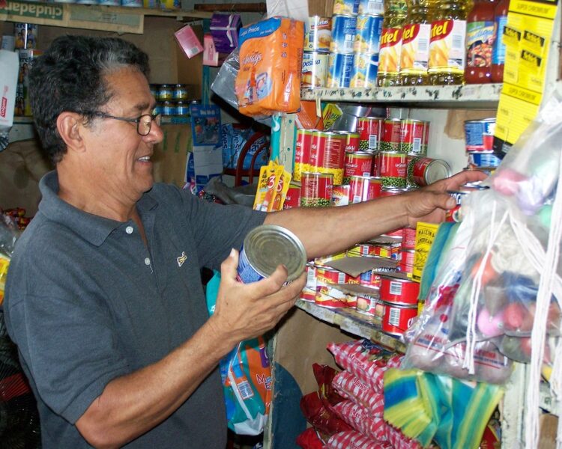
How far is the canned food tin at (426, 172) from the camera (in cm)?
190.1
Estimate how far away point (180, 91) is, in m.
4.555
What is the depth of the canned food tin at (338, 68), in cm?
194.1
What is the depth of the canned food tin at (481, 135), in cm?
152.1
